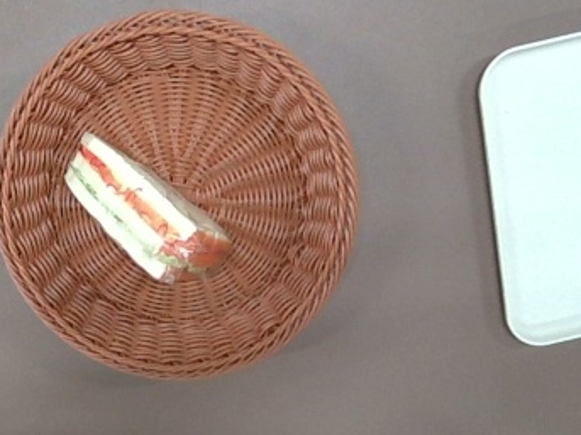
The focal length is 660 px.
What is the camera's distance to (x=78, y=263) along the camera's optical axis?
1.838 feet

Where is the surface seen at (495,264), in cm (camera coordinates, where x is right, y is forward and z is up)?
(18.3, 62.1, -4.5)

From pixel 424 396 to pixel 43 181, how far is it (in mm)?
402

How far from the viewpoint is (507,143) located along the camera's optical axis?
1.985 feet

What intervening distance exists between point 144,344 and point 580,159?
1.350 ft

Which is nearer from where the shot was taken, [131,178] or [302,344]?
[131,178]

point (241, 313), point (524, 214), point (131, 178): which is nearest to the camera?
point (131, 178)

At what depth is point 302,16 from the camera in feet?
1.87

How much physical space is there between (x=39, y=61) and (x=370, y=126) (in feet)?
0.93

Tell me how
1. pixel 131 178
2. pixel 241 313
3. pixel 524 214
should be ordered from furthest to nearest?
pixel 524 214 > pixel 241 313 > pixel 131 178

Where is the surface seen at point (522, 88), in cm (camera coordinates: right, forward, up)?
(19.2, 60.0, 10.5)

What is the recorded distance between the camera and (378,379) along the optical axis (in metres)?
0.62

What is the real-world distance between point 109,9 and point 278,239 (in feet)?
0.78

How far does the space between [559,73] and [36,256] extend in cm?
46.6

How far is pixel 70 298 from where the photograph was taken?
54.5cm

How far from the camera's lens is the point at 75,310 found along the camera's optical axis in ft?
1.78

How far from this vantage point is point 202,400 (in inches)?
23.77

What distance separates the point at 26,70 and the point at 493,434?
54.5cm

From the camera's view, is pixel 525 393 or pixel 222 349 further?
pixel 525 393

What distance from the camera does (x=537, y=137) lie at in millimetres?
608

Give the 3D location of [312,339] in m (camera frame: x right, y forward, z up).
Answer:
(0.020, 0.609, -0.114)

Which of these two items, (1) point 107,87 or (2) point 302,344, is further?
(2) point 302,344

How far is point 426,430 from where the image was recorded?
63.6 centimetres
